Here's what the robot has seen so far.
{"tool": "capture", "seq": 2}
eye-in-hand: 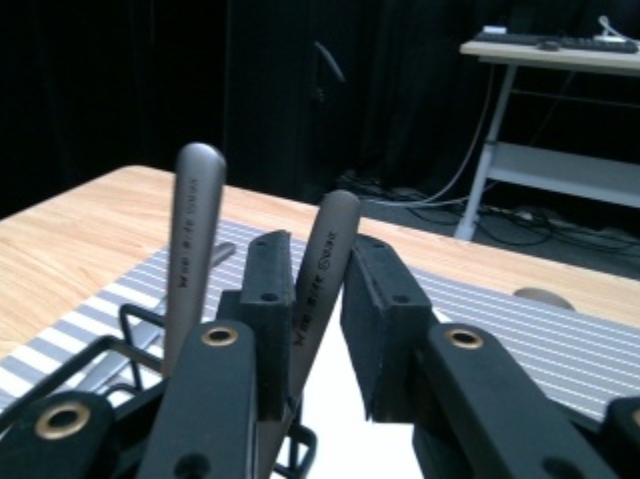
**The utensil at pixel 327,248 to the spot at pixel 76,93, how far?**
~145 centimeters

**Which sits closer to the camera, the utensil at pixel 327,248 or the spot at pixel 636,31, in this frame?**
the utensil at pixel 327,248

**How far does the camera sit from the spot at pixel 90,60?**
~127 centimeters

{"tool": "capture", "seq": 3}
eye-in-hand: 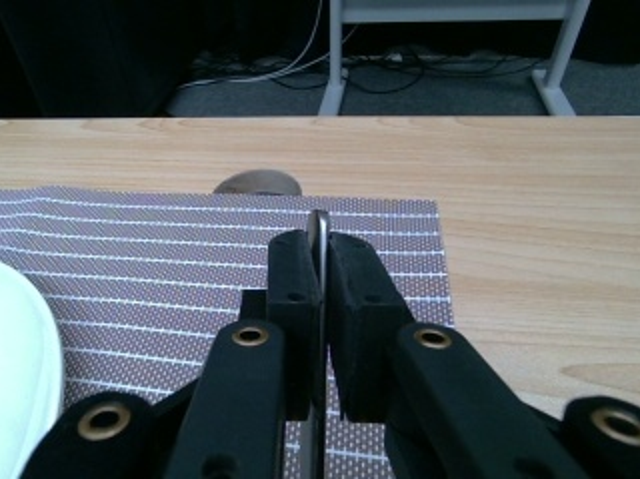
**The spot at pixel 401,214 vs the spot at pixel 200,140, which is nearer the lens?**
the spot at pixel 401,214

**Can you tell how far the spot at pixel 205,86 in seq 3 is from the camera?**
~170 centimeters

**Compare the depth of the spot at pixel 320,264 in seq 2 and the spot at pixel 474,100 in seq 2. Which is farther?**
the spot at pixel 474,100 in seq 2

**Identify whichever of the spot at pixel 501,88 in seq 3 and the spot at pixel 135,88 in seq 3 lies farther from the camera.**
the spot at pixel 501,88 in seq 3

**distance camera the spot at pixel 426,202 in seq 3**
~23 centimeters

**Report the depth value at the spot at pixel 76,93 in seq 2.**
~125 centimeters

